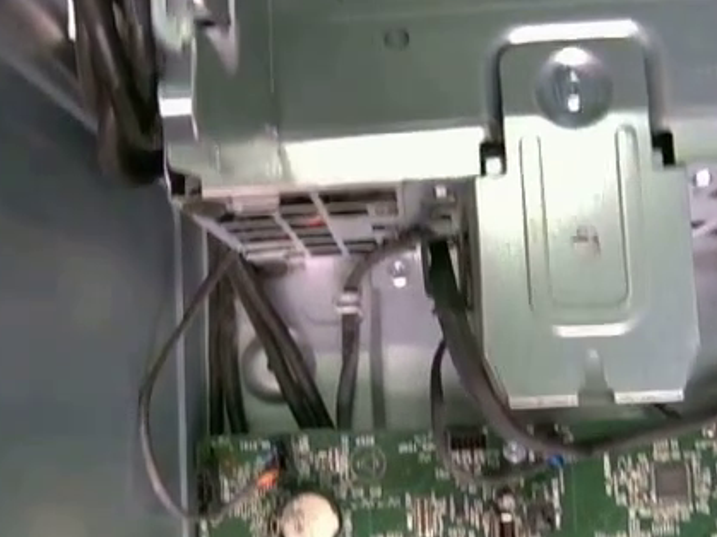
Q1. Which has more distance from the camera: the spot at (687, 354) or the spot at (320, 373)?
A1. The spot at (320, 373).

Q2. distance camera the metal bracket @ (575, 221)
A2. 15.1 cm.

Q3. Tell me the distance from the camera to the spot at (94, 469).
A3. 16.7 cm.

